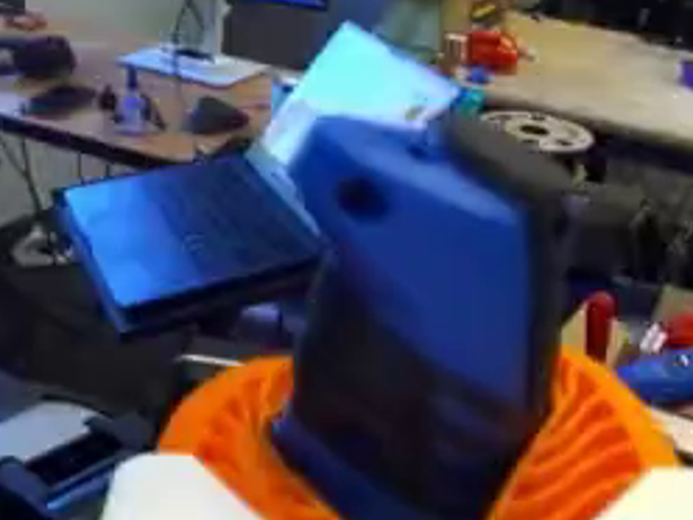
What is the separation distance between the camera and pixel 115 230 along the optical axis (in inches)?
43.62

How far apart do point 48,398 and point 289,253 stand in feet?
2.103

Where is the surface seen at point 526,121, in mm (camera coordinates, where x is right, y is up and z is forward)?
(303, 232, 1712)

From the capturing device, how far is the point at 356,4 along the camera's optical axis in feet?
8.630

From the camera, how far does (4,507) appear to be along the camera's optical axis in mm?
407

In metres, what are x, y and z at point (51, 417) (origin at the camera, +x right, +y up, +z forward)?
(-0.126, -0.068, 0.443)

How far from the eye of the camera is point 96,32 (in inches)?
87.07

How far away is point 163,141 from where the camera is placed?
1643 mm

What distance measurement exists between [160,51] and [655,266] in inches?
56.50

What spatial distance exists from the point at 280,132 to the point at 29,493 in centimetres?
93.5

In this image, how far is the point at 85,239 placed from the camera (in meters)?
1.091

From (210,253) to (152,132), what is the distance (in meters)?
0.644

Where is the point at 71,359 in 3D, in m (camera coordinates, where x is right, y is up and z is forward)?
(-0.628, -0.228, 2.375)

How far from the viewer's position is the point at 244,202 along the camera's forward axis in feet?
3.928

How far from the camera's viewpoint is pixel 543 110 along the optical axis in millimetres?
2041

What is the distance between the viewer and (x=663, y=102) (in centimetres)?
216.8
